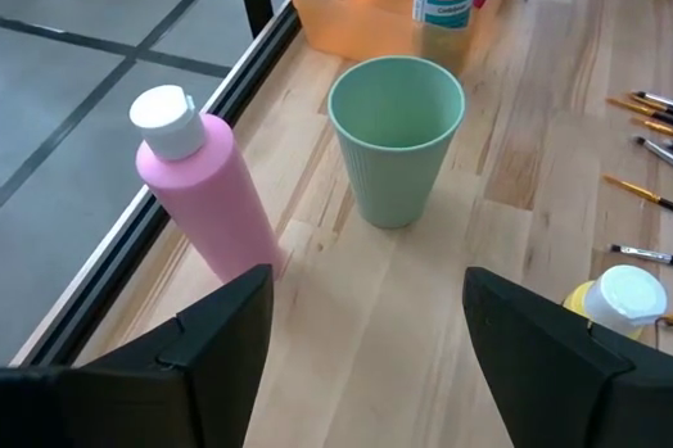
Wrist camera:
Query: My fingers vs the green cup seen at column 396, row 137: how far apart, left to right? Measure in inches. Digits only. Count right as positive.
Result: 1.5
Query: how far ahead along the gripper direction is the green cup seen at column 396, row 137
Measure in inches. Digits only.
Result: 8.9
